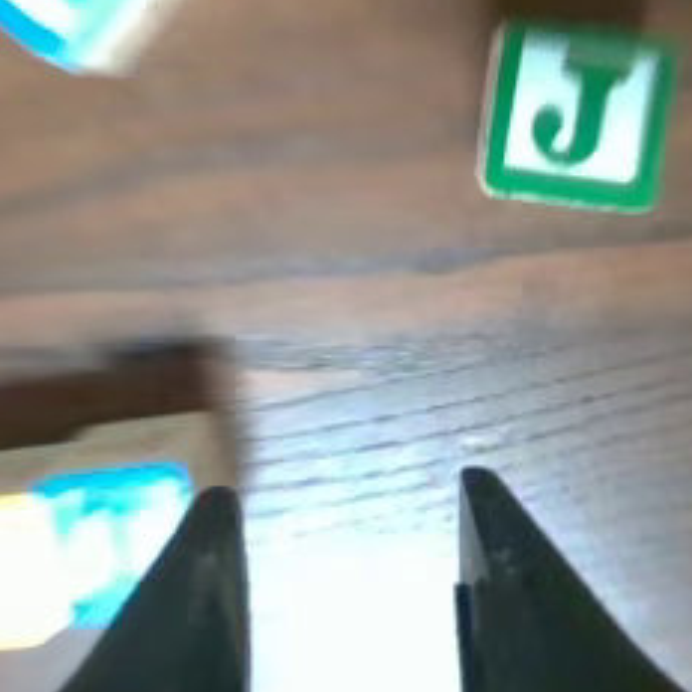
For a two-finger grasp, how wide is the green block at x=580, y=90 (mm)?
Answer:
about 29 mm
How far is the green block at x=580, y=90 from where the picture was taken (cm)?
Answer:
about 16.2 cm
